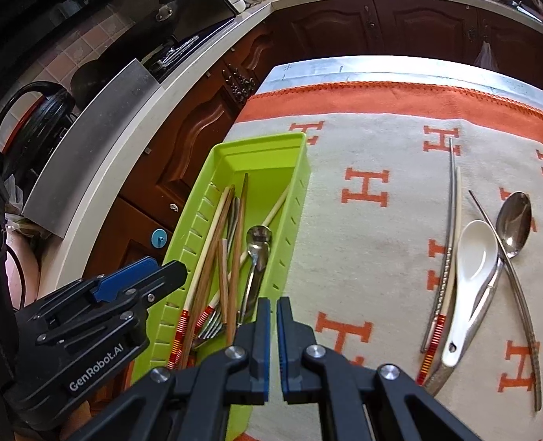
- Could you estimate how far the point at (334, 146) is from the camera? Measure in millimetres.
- 264 millimeters
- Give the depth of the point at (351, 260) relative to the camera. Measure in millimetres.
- 196 millimeters
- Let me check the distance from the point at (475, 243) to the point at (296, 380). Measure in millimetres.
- 184 millimeters
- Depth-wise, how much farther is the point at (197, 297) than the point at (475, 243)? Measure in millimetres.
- 70 millimeters
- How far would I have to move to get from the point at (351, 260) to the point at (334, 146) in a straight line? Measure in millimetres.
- 137 millimeters
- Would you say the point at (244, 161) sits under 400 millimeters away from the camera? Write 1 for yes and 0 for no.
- 1
